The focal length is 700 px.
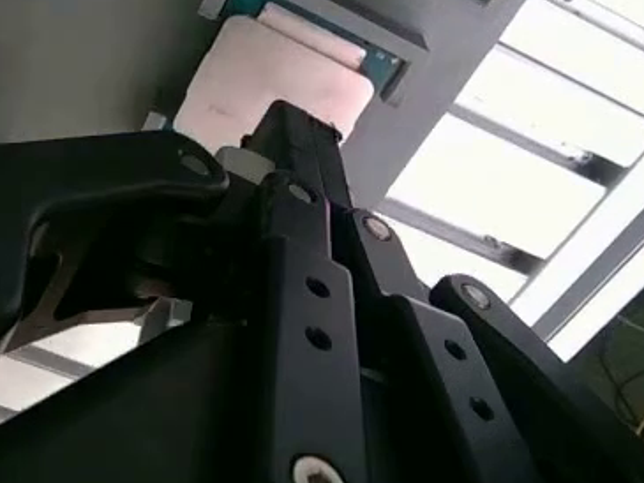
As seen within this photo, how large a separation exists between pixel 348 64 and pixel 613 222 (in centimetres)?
11.1

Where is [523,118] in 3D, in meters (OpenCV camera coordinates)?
(0.059, -0.036, 0.211)

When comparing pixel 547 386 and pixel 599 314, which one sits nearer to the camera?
pixel 547 386

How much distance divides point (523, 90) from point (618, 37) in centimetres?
2.8

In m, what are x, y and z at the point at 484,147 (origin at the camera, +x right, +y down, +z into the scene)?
(0.048, -0.029, 0.215)

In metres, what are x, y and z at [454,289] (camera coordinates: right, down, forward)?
(0.022, 0.008, 0.120)

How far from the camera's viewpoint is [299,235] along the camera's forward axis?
110mm

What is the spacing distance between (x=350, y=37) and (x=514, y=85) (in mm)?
57

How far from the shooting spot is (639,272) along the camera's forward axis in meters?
0.25

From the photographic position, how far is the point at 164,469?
67mm

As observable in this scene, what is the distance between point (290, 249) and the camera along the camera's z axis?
3.89 inches

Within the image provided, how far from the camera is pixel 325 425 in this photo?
0.236ft

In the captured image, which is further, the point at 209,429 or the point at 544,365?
the point at 544,365

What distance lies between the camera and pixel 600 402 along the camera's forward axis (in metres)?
0.11

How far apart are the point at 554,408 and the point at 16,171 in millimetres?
82

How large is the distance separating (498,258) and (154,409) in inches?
7.35

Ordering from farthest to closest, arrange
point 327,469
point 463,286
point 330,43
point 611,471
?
point 330,43 > point 463,286 > point 611,471 > point 327,469

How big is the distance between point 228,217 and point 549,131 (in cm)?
13.2

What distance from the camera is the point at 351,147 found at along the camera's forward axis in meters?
0.20

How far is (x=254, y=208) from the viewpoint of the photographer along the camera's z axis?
11.7cm

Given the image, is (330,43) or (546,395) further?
(330,43)

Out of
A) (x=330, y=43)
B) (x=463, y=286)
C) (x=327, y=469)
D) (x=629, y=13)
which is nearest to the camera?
(x=327, y=469)

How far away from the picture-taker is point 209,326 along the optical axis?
0.09 metres
